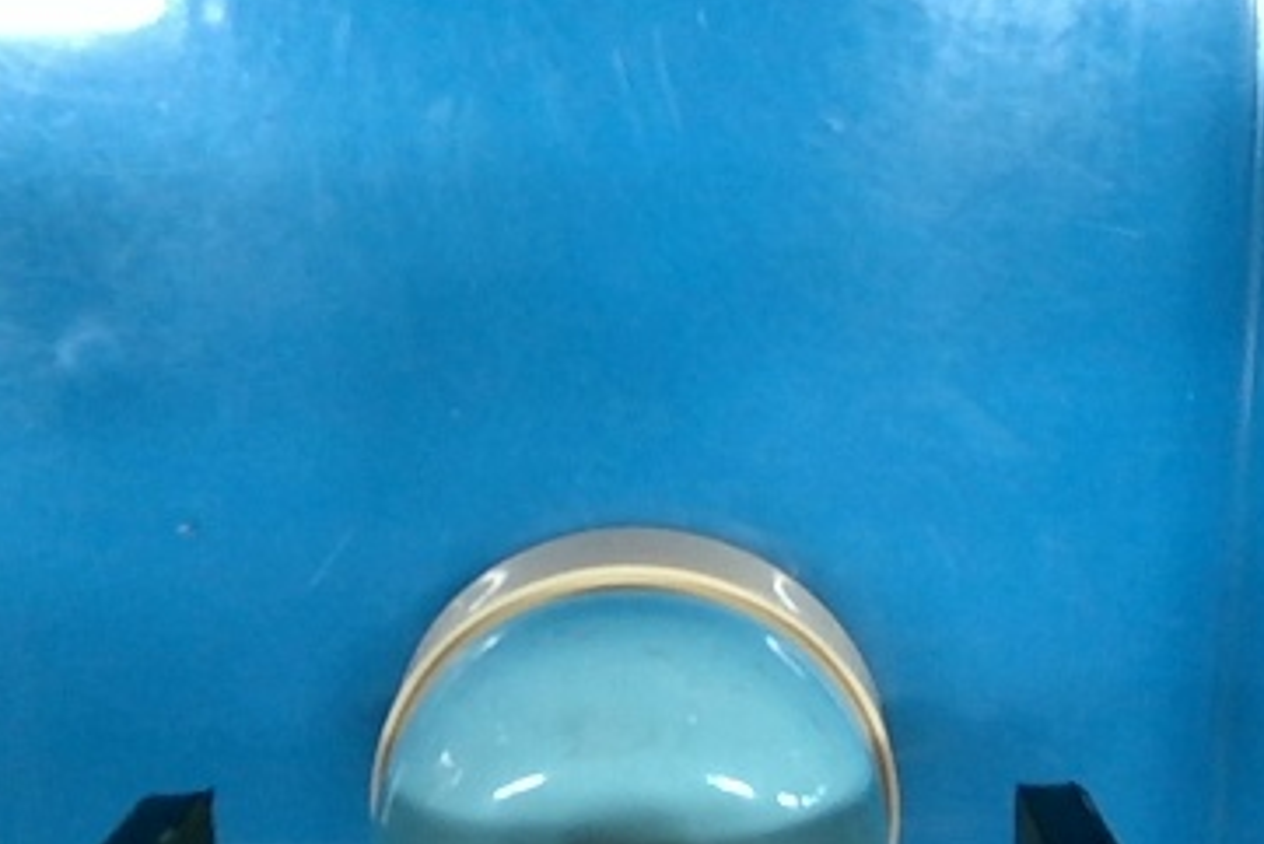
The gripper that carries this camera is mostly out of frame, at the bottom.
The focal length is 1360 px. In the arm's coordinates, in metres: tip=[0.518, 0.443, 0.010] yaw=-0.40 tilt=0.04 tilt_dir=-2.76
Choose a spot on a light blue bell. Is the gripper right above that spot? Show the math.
Light blue bell: pixel (635, 807)
Going straight down, the gripper lands at: (615, 814)
Offset right in the image ≈ 0.004 m
Offset up in the image ≈ 0.011 m
Image right, in the arm's axes = (cos(yaw), sin(yaw)) = (cos(-0.40), sin(-0.40)) = (0.921, -0.389)
Image up, in the arm's axes = (-sin(yaw), cos(yaw)) = (0.389, 0.921)
Move = offset right × image right + offset up × image up = 0.004 × (0.921, -0.389) + 0.011 × (0.389, 0.921) = (0.008, 0.009) m
Target = tip + move = (0.518, 0.443) + (0.008, 0.009) = (0.526, 0.452) m
Length of the move = √(0.008² + 0.009²) = 0.012 m
Lined up (within 0.02 m)? 0.012 < 0.02, so yes
